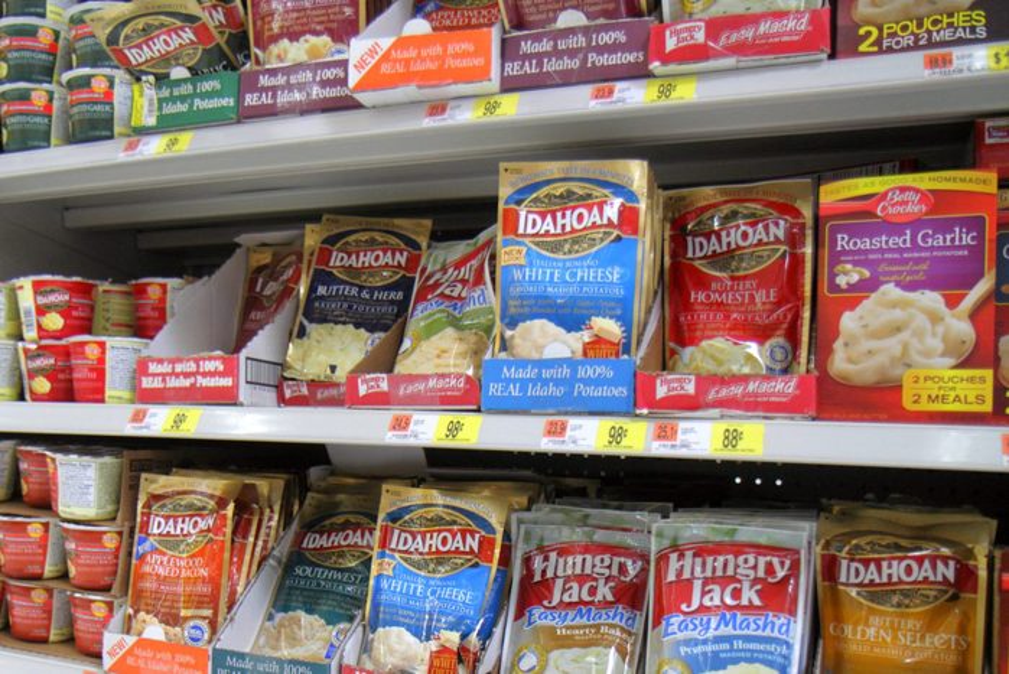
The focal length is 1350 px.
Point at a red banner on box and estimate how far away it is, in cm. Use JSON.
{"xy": [726, 394], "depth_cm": 101.7}
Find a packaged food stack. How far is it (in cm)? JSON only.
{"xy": [204, 541], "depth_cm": 122.2}
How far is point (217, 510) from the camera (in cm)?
122.9
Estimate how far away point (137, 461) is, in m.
1.303
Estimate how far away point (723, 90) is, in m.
1.034
